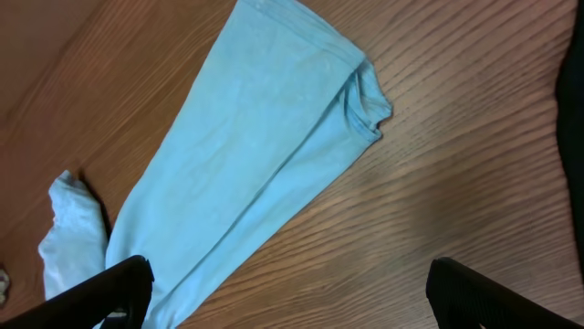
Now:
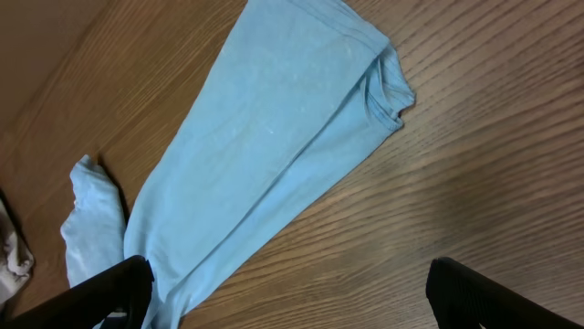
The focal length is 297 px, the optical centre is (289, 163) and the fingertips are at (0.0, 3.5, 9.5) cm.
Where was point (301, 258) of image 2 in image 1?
[286, 269]
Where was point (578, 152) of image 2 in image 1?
[544, 159]
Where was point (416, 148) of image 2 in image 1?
[395, 158]
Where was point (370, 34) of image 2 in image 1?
[346, 49]
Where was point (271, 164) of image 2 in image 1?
[254, 177]
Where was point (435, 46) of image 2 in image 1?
[409, 60]
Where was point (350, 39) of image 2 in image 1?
[328, 54]
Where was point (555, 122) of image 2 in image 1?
[522, 131]
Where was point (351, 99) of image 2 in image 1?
[331, 111]
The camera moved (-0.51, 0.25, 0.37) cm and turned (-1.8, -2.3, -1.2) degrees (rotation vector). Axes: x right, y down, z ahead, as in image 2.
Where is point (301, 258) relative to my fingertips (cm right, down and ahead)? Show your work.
In image 1: (286, 269)
Lens distortion: small
Without the rotation = (286, 269) rotated by (1.8, 2.3, 1.2) degrees = (296, 259)
Parallax in x = 296 - 301 = -5 px, too small to triangulate
Estimated depth ~ 31.4 cm
Right of the camera = (x - centre x) * depth / focal length = (301 - 289) * 31.4 / 297 = 1.3 cm
Down from the camera = (y - centre y) * depth / focal length = (258 - 163) * 31.4 / 297 = 10.0 cm
Offset = (right, down, depth) - fingertips = (1.3, 10.0, 31.4) - (0.0, 3.5, 9.5) = (1.3, 6.5, 21.9) cm
Is that point where the fingertips would close? no
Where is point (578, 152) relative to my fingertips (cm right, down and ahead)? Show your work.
In image 1: (544, 159)
Lens distortion: small, but the shift is too small to rely on once the turn is undone
Estimated depth ~ 21.5 cm
Right of the camera ~ 21.1 cm
Down from the camera ~ -0.8 cm
Offset = (right, down, depth) - fingertips = (21.1, -0.8, 21.5) - (0.0, 3.5, 9.5) = (21.1, -4.3, 12.0) cm
Is that point where the fingertips would close? no
